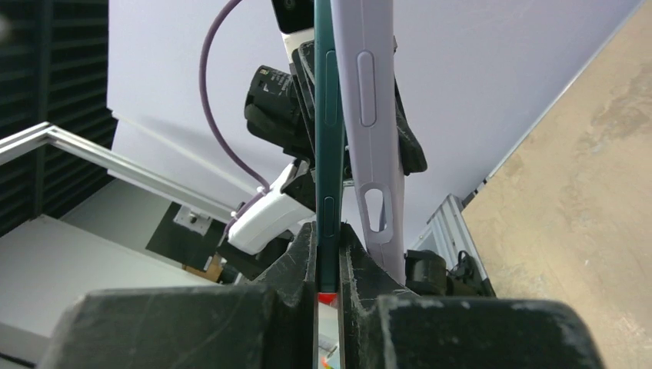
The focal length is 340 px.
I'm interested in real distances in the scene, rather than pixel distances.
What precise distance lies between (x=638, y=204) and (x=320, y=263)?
467mm

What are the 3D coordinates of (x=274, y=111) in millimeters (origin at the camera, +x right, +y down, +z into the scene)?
(-53, -71, 307)

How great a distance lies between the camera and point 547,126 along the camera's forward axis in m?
0.591

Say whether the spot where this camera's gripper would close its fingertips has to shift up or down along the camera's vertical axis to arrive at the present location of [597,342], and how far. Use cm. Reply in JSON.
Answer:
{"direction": "down", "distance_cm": 14.4}

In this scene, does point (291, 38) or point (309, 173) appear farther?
point (309, 173)

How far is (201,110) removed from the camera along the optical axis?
0.839 m

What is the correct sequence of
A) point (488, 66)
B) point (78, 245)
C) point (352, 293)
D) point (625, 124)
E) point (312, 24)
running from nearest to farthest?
point (352, 293), point (312, 24), point (625, 124), point (488, 66), point (78, 245)

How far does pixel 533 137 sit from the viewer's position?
612 mm

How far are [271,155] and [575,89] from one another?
2.133 feet

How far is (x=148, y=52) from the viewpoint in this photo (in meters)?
0.783

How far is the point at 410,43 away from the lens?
24.53 inches

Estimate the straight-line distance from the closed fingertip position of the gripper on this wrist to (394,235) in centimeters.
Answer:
5.3

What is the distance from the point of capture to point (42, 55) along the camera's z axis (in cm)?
208.1

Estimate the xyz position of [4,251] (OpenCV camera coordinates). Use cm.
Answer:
(-251.3, 48.1, 253.7)

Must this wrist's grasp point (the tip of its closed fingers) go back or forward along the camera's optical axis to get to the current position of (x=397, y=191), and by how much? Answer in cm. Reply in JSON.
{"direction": "back", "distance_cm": 5.6}

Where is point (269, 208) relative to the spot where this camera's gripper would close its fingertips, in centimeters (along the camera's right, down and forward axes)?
(-8.1, 0.0, 29.5)

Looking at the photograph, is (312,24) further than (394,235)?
Yes

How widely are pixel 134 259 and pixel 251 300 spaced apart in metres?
3.388

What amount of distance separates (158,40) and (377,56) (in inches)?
33.54

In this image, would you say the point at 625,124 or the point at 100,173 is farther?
the point at 100,173

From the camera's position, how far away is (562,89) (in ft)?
2.059

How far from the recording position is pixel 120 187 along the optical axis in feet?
11.338

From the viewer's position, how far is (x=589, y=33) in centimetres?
57.9

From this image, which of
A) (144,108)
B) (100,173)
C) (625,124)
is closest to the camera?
(625,124)

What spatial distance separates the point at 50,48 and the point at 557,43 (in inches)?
109.06

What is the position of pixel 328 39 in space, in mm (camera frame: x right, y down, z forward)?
(-1, -36, 81)

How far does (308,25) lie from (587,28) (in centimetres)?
59.4
